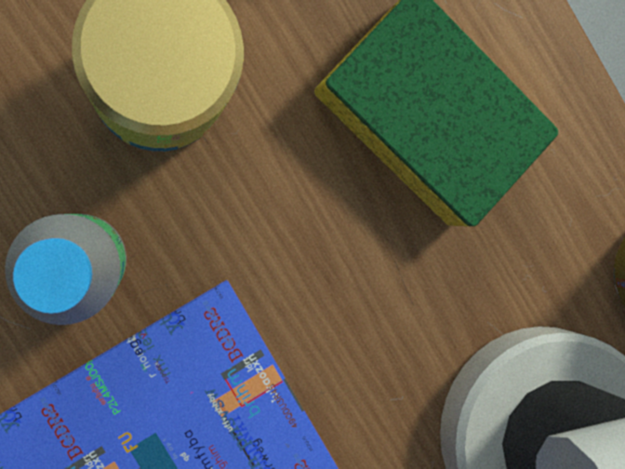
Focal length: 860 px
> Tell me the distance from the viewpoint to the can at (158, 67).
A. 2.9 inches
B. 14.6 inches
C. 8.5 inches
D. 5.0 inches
B.
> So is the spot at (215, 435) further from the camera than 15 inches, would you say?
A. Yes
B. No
A.
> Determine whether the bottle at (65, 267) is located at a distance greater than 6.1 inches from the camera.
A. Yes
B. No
A.
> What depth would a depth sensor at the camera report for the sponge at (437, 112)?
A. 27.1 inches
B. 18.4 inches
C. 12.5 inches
B.
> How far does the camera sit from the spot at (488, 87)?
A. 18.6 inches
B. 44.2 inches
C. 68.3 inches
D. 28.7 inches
A.
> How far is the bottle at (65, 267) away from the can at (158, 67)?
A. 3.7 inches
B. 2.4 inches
A.
